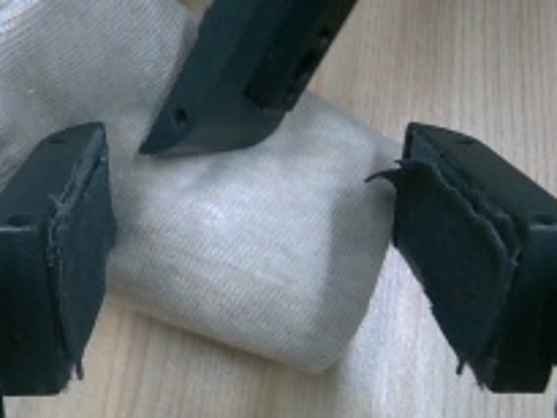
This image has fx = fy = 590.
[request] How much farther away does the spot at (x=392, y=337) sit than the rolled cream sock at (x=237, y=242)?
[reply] The gap is 25 mm.
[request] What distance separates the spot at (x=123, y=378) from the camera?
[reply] 113 mm or so.
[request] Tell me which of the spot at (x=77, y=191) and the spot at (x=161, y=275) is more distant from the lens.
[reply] Looks like the spot at (x=161, y=275).
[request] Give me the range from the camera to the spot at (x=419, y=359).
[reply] Depth: 125 mm.
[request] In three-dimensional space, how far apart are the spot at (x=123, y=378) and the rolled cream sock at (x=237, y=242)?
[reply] About 37 mm.
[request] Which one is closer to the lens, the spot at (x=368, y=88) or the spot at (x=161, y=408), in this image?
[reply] The spot at (x=161, y=408).
